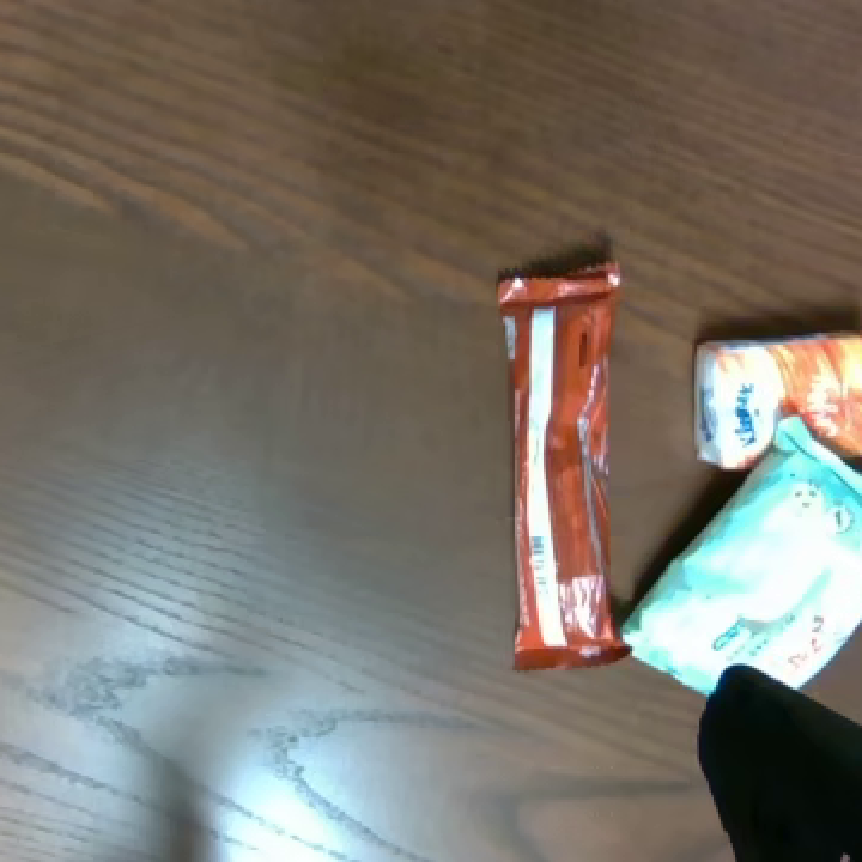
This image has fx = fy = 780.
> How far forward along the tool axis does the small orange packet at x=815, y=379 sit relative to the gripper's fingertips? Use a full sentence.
Moving straight along its axis, the tool tip reaches the level of the small orange packet at x=815, y=379 after 23.3 centimetres.
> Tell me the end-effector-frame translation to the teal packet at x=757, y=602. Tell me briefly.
Move 18.2 centimetres right, 13.6 centimetres down and 19.2 centimetres forward.
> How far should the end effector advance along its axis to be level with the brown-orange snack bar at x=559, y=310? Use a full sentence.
The remaining forward travel before the fingers are even with the brown-orange snack bar at x=559, y=310 is 25.5 centimetres.
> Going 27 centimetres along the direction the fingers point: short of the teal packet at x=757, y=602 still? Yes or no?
no
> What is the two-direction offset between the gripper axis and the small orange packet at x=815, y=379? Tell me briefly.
Move the gripper 20.6 centimetres right and 5.1 centimetres down.
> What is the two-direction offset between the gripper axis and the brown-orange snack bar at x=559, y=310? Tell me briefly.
You'd move 10.0 centimetres right and 2.8 centimetres down.
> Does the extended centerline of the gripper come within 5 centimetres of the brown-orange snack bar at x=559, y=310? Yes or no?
no
